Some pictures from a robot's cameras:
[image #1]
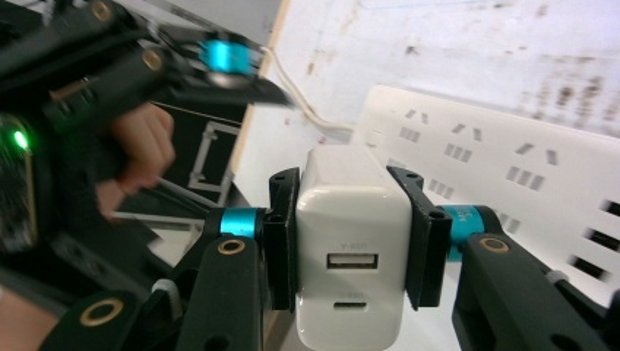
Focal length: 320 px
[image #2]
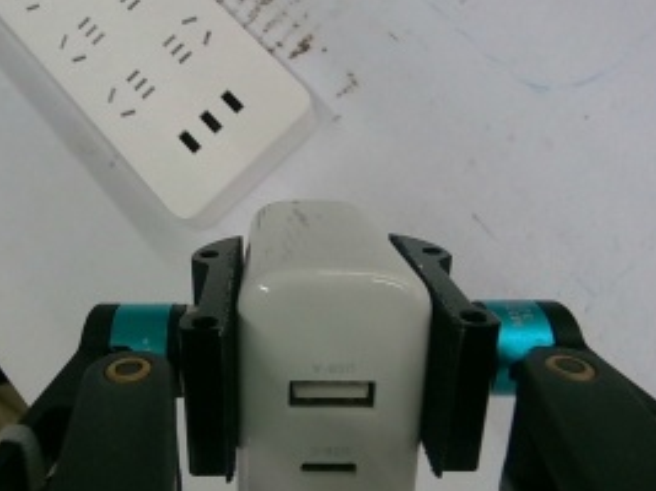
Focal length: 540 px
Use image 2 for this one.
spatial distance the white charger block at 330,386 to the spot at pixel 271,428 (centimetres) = 1.1
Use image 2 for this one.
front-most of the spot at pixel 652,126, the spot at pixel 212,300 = spot at pixel 212,300
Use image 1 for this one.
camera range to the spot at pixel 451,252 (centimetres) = 8.1
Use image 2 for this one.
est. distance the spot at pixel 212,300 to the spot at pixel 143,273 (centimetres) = 20.9
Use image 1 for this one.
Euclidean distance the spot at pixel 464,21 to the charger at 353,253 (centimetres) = 23.9
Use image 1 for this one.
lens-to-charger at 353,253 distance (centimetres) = 8.1
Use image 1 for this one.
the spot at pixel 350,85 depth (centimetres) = 34.4
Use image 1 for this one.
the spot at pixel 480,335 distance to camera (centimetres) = 6.6
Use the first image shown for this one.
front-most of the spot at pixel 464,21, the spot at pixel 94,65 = spot at pixel 94,65
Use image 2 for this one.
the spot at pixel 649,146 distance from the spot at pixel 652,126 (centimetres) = 1.0
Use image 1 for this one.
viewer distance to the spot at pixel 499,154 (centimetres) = 17.7
